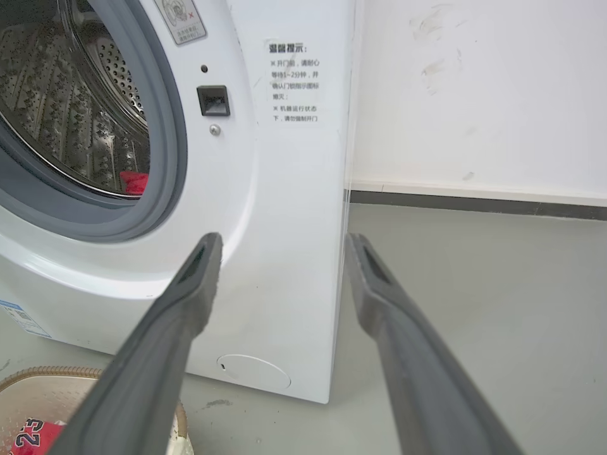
**distance camera the spot at [382, 311]**
About 8.1 cm.

**the spot at [509, 322] vs the spot at [478, 207], which is further away**
The spot at [478, 207].

**Give me the difference in range between the spot at [382, 162] and the spot at [467, 76], the first being farther.**
About 17.4 cm.

**Determine whether the spot at [403, 184] is positioned at a distance of less than 47 cm from the camera. True or false?**
False.

**I'd like the distance from the camera to the spot at [154, 133].**
About 24.7 cm.

